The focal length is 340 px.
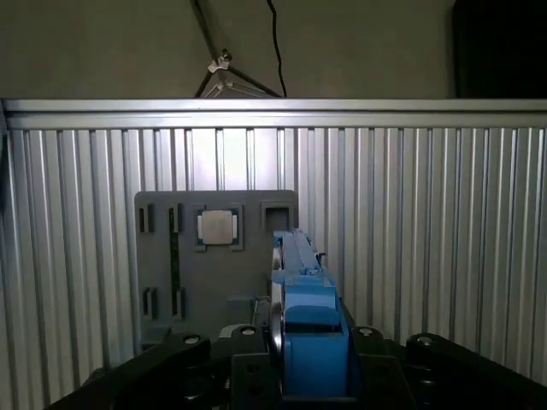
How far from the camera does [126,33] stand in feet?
3.793

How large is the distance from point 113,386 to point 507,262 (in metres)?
0.540

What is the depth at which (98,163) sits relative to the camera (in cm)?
42.1

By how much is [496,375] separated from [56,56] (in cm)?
144.9

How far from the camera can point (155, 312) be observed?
0.427m

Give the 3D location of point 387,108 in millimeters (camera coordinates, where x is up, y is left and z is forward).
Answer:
(131, -147, 437)

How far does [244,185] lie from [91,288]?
238mm

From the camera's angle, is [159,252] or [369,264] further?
[369,264]

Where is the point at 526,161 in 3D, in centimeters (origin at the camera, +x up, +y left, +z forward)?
(6.5, -34.9, 46.2)

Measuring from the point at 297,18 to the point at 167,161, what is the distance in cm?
99.6

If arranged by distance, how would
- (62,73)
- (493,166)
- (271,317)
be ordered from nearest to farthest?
(271,317) < (493,166) < (62,73)

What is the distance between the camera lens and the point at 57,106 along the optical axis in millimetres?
410

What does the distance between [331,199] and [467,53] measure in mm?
1094

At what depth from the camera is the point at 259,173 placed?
0.436 m

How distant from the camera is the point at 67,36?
45.23 inches

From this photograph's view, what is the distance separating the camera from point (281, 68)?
1192 mm

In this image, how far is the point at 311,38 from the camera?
1188mm

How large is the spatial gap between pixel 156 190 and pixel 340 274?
265mm

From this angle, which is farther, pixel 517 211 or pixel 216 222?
pixel 517 211

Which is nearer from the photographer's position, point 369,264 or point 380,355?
point 380,355

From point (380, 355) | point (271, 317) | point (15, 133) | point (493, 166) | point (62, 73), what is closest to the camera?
point (380, 355)

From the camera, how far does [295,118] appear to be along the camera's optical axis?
431mm

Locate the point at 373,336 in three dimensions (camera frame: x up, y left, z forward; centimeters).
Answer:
(-4.3, -3.3, 11.2)
